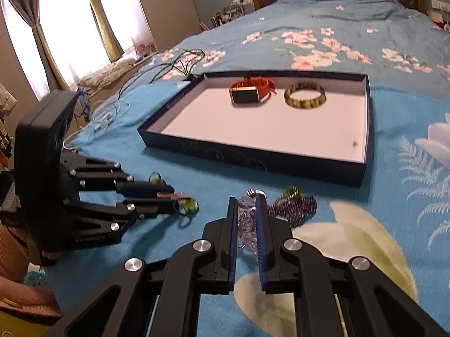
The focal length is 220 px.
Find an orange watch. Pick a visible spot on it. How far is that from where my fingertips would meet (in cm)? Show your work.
Where the fingertips would meet: pixel (246, 210), depth ≈ 12.9 cm
Orange watch: pixel (252, 89), depth ≈ 31.8 cm
Ahead = object depth - fingertip depth = 31.8 - 12.9 = 18.9 cm
Right of the fingertips ≈ 1.1 cm
Down from the fingertips ≈ -12.5 cm
Total distance = √(ahead² + right² + down²) = √(18.9² + 1.1² + (-12.5)²) = 22.7 cm
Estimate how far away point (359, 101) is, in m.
0.281
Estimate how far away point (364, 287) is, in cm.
4.9
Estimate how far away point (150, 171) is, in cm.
26.7
